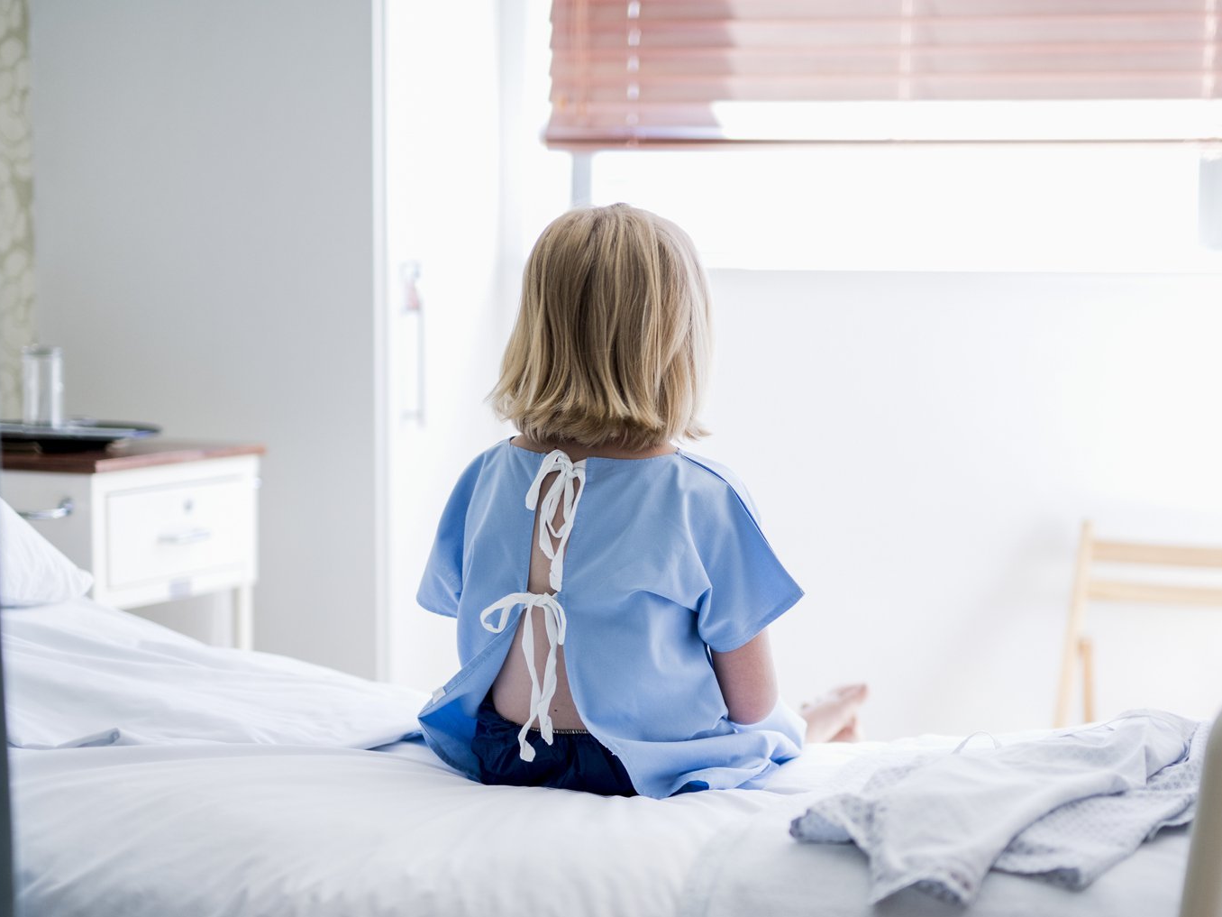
Q: distance between the crumpled white blanket at x=1018, y=807 and the hospital bed at x=472, y=916? No need to be exact. approximately 0.5m
Depth of the crumpled white blanket at x=1018, y=807 from the viewer? No need to be exact. approximately 2.3m
